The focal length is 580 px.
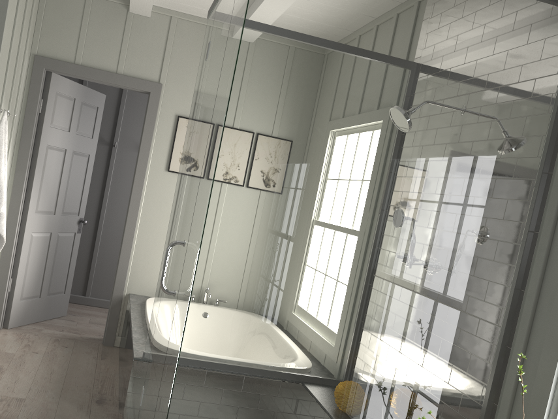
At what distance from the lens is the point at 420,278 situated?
2130 mm

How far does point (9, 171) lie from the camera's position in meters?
4.32

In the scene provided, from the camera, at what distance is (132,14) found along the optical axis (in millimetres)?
4537

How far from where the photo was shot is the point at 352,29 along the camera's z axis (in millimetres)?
2001

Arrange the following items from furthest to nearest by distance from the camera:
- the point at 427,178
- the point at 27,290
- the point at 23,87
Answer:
the point at 27,290
the point at 23,87
the point at 427,178

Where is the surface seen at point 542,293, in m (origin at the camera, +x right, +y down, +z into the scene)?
(0.91, 0.29, 2.11)

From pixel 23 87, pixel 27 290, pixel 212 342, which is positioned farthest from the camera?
pixel 27 290

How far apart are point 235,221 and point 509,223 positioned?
1.02 m

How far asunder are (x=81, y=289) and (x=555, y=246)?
15.8 feet

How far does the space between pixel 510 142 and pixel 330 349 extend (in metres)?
0.99

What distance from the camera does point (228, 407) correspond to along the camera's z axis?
6.46ft

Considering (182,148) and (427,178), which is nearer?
(427,178)

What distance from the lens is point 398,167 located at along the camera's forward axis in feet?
6.82

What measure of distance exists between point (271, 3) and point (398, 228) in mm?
879

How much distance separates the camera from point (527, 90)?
219cm

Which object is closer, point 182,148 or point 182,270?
point 182,270

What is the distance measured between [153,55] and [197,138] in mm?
2362

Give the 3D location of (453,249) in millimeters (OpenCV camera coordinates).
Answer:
(626, 145, 2156)

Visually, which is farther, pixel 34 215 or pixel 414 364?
pixel 34 215

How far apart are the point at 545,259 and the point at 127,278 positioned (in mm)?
3358

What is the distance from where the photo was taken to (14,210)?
4366mm

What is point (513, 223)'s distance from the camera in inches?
87.2

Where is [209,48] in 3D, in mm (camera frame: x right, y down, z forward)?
(-324, -750, 2710)
